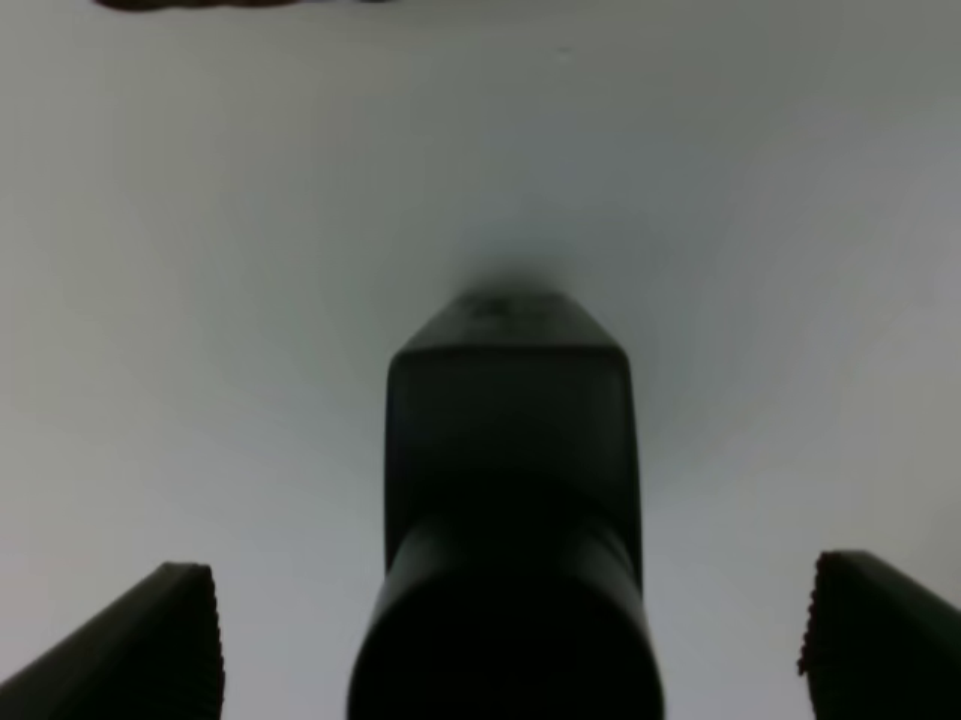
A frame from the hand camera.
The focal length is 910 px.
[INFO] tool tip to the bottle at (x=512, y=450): 2.0cm
